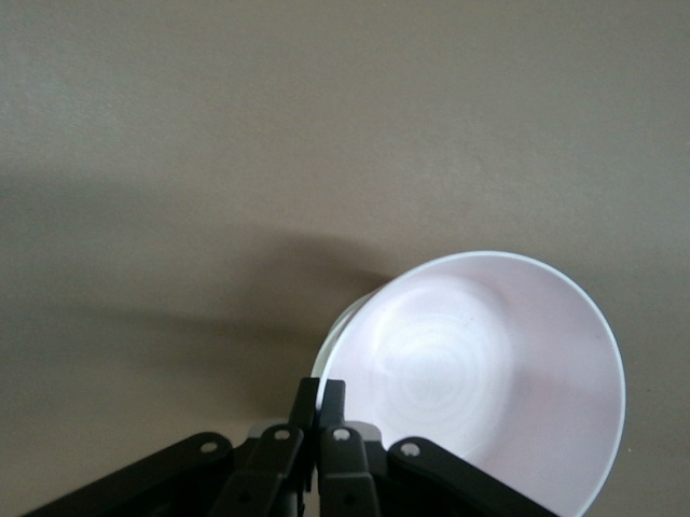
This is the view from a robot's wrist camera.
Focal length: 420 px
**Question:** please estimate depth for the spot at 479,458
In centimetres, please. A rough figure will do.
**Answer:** 18 cm

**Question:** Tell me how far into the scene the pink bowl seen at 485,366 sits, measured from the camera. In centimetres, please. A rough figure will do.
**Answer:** 18 cm

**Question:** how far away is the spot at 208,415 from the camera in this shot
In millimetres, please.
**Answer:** 249 mm

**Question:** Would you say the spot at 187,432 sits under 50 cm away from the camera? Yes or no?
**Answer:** Yes

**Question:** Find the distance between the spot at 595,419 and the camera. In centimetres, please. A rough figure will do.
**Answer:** 16 cm

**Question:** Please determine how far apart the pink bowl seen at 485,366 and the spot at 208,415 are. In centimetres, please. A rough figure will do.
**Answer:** 16 cm

